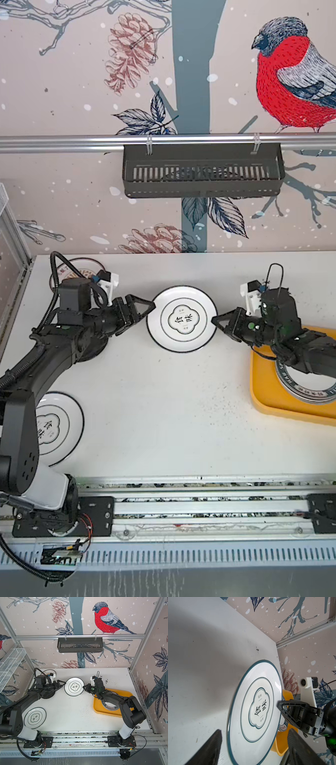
Would the plate near x=257, y=707 remain out ahead of the end effector after it moves 3 cm forward?
Yes
State the lateral offset of the plate near x=257, y=707 with respect to the gripper tips. Report lengths in centimetres.
right: 0.7
